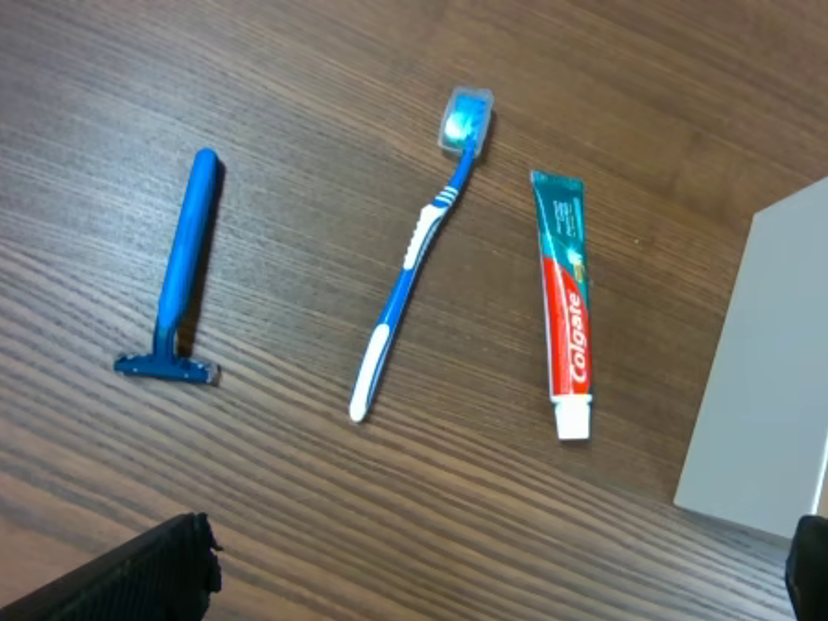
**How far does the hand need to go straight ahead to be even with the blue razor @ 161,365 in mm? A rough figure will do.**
around 166 mm

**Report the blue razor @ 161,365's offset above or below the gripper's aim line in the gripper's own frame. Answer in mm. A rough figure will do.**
down by 61 mm

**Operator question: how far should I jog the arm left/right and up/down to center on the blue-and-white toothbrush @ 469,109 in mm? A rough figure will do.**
left by 19 mm and up by 39 mm

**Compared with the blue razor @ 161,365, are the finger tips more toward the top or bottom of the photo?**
bottom

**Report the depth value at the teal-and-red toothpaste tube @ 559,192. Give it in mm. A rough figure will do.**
around 325 mm

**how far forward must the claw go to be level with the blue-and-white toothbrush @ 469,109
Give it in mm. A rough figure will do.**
around 268 mm

